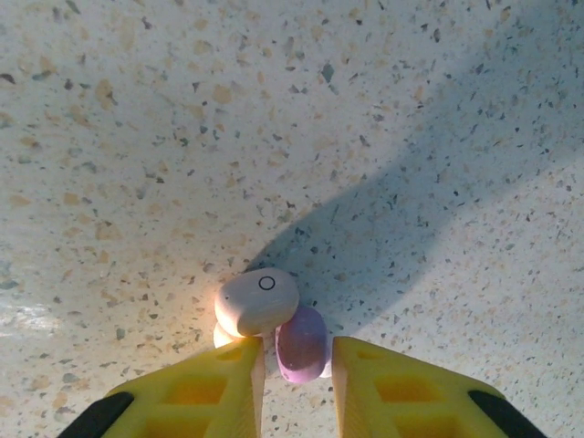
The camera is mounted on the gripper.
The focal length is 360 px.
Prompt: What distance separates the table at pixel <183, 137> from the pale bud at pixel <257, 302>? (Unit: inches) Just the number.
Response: 1.7

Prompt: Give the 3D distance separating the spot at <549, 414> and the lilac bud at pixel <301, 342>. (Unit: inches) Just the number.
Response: 6.8

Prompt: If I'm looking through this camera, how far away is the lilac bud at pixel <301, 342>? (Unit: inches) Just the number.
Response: 3.8

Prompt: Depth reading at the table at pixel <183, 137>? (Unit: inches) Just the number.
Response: 3.2

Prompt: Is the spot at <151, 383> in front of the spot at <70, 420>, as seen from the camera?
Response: Yes

